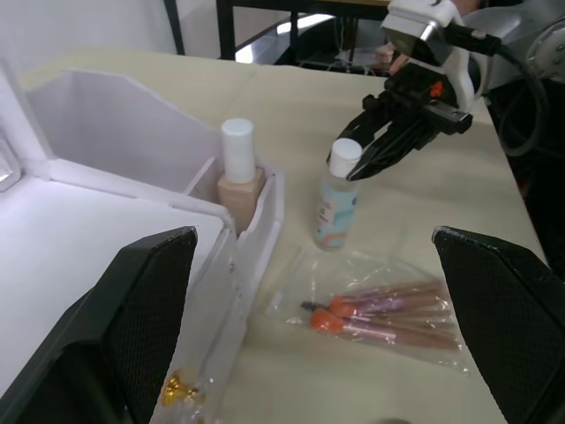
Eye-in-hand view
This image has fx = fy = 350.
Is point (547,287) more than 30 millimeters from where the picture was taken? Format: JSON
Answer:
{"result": true}
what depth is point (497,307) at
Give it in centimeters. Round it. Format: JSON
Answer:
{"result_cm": 7}
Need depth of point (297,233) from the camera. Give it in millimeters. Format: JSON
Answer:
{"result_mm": 342}
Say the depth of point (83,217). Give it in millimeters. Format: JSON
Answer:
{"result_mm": 178}
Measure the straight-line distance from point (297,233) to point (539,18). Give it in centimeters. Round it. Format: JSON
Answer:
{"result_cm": 27}
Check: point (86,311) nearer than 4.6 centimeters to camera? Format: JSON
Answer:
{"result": false}
